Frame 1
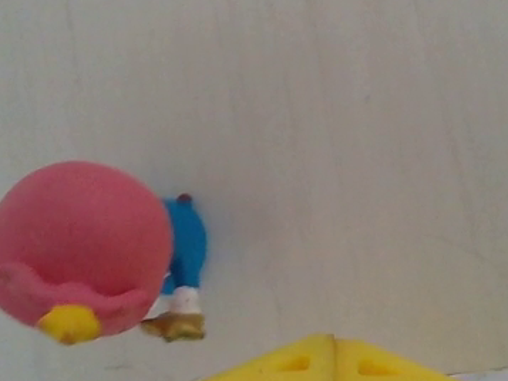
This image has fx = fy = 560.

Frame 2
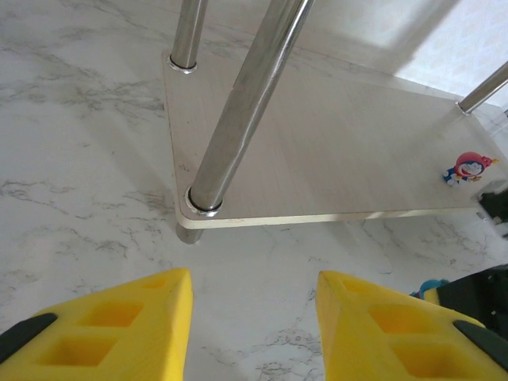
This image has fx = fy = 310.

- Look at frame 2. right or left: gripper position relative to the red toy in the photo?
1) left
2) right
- 1) left
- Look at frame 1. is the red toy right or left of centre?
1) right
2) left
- 2) left
